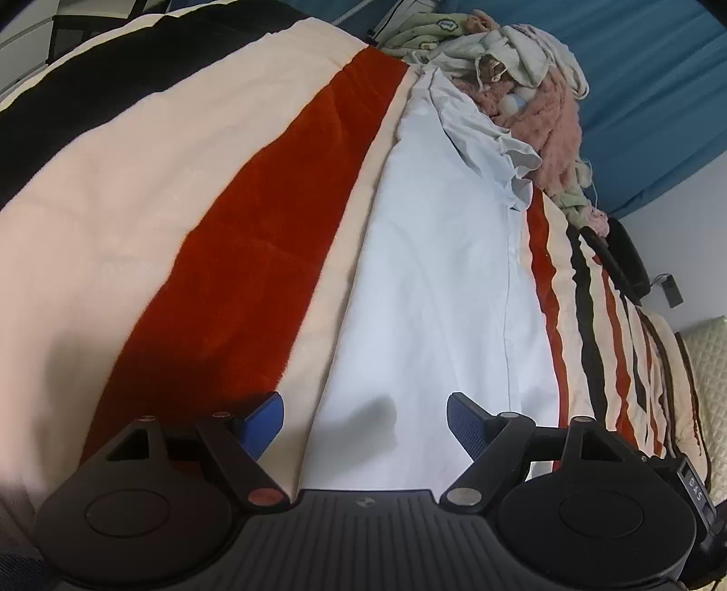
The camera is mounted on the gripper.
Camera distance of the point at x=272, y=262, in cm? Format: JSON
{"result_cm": 21.0}

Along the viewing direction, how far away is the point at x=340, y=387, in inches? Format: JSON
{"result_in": 7.7}

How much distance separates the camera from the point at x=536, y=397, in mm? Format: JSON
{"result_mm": 295}

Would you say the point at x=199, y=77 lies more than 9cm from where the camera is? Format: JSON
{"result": true}

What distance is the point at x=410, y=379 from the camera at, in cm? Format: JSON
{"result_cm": 22.2}

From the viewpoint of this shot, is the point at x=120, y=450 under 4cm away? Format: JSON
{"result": false}

